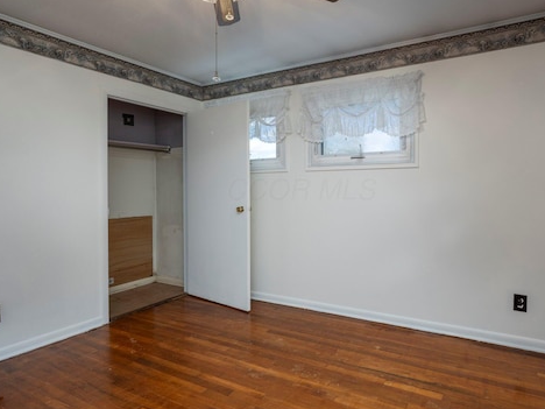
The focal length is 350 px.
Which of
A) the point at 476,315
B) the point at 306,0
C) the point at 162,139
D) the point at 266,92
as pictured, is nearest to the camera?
the point at 306,0

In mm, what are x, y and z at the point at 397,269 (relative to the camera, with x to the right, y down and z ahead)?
(1000, 514, 2707)

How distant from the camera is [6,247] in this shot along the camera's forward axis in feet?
8.05

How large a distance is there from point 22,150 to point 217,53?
1560 mm

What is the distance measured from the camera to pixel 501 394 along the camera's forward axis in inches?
71.3

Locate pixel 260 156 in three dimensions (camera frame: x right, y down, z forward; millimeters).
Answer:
(-110, -481, 3470)

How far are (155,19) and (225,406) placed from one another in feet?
7.75

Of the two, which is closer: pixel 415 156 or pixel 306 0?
pixel 306 0

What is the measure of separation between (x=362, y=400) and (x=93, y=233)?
230 centimetres

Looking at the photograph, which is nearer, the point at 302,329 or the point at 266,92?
the point at 302,329

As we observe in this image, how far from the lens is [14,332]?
2.52m

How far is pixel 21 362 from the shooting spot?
7.92ft

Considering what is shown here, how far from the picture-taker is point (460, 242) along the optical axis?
2424 mm

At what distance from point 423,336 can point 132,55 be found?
324cm

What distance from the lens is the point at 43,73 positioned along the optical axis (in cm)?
259

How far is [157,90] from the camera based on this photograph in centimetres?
337

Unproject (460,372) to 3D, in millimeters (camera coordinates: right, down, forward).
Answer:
(1130, 1000, 2038)

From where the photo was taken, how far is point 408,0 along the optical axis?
1977 millimetres

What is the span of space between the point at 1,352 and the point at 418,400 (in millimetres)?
2585

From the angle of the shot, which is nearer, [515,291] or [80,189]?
[515,291]

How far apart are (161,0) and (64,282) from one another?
6.90 feet

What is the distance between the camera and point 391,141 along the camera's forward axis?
107 inches

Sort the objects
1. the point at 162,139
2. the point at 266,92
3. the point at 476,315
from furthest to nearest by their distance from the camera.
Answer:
the point at 162,139, the point at 266,92, the point at 476,315
